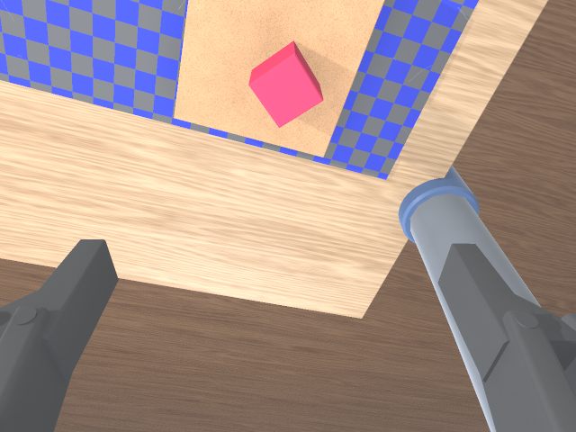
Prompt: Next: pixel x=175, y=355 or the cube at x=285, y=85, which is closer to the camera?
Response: the cube at x=285, y=85

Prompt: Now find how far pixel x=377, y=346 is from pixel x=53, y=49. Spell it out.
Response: one hundred seventy-six centimetres

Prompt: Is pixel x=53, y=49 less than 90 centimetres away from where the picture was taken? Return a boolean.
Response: true

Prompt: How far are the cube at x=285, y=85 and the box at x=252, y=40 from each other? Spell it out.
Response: six centimetres

